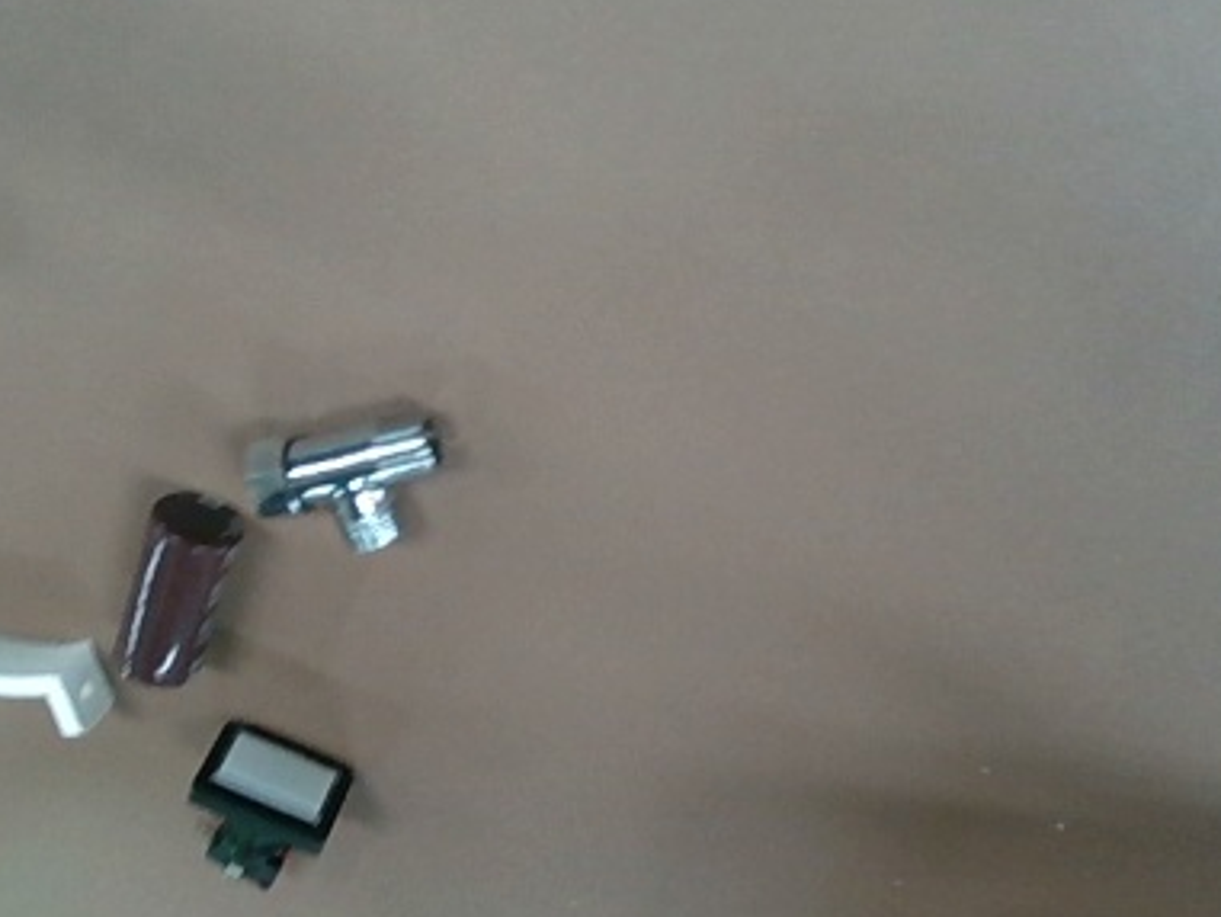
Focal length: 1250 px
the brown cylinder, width approximately 2.6 cm
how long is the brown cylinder approximately 6.7 cm
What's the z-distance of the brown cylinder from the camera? approximately 38.8 cm
